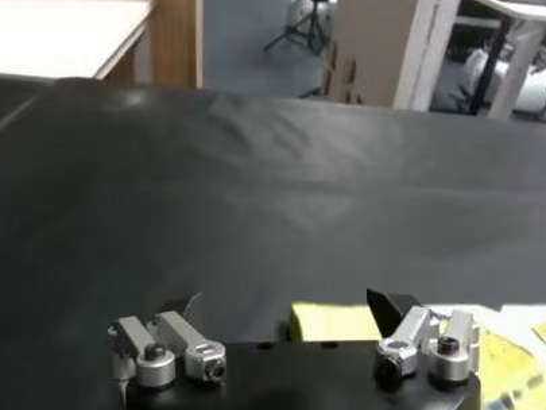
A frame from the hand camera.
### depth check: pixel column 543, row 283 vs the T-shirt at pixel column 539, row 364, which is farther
Pixel column 543, row 283 is the more distant one.

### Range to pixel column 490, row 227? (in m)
Approximately 0.398 meters.

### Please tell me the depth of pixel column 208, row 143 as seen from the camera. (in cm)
Somewhere near 45.0 centimeters.

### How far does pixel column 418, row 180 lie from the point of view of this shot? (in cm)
Pixel column 418, row 180 sits about 44.8 centimeters away.

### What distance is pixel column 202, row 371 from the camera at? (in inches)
6.0 inches or so.

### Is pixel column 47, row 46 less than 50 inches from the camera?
yes

